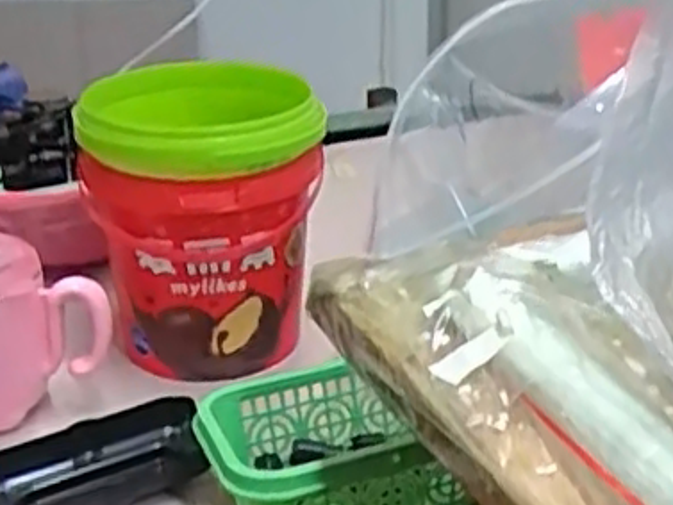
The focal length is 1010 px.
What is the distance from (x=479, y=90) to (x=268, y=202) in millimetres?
163

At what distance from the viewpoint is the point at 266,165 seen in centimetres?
51.6

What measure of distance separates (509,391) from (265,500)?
5.28 inches

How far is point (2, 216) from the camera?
641mm

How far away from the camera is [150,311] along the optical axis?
0.55m

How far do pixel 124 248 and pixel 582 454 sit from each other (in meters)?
0.33

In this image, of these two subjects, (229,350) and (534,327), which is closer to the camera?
(534,327)

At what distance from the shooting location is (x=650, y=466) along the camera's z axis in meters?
0.26

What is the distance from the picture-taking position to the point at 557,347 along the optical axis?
30.8cm

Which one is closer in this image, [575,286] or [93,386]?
[575,286]

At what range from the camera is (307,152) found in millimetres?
527

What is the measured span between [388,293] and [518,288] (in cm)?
5.1

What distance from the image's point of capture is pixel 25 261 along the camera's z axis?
51.9 cm

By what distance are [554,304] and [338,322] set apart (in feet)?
0.28

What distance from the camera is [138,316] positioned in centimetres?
55.6

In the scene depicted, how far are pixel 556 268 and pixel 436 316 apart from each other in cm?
5.0

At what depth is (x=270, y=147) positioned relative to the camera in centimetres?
51.1

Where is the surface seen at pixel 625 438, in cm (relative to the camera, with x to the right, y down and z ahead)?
(7.7, 4.9, 26.8)

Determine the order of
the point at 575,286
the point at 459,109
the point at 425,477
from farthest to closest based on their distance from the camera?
1. the point at 459,109
2. the point at 425,477
3. the point at 575,286

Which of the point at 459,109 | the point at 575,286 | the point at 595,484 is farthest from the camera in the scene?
the point at 459,109

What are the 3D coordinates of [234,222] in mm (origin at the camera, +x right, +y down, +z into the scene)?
(-53, -16, 524)

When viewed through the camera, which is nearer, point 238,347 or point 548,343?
point 548,343

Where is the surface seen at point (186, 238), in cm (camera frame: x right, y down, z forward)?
(-7.8, -0.7, 52.3)
